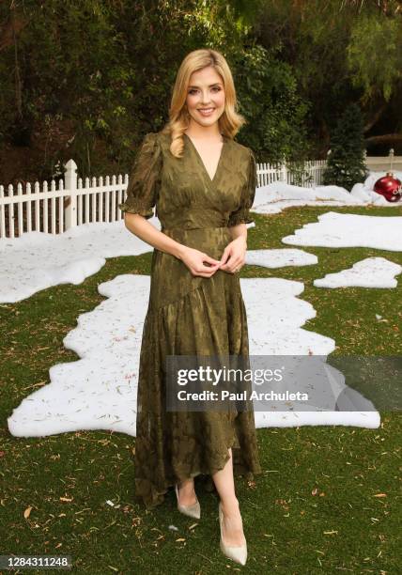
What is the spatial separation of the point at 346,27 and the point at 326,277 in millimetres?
10664

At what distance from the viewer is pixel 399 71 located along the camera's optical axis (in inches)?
631

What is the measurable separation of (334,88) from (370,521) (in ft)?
54.7

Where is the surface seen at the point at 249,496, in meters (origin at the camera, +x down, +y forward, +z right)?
(1.02, 3.30, 0.24)

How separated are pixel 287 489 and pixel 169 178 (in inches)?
66.4

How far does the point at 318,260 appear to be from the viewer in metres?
8.44

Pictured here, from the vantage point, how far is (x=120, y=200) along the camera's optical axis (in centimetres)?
1109

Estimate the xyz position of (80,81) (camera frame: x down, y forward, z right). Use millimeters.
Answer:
(-3281, 10797, -1921)

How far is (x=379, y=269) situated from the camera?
7910 millimetres

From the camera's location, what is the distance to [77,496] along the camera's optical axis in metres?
3.29

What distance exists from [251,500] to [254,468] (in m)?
0.21

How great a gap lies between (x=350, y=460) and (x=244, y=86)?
1252cm

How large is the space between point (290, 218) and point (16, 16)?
18.5 ft

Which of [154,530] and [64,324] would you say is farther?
[64,324]

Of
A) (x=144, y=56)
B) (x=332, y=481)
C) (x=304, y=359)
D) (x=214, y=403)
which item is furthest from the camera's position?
(x=144, y=56)

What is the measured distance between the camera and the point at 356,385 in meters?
4.65

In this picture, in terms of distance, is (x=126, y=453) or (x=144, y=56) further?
(x=144, y=56)

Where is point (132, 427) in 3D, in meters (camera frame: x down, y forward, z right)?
(0.82, 3.94, -0.40)

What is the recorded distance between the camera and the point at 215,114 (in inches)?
107

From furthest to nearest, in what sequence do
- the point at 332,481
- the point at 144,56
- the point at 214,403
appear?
1. the point at 144,56
2. the point at 332,481
3. the point at 214,403

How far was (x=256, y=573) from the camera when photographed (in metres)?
2.73

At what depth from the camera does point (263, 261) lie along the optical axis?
8156 millimetres

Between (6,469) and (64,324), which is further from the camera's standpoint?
(64,324)
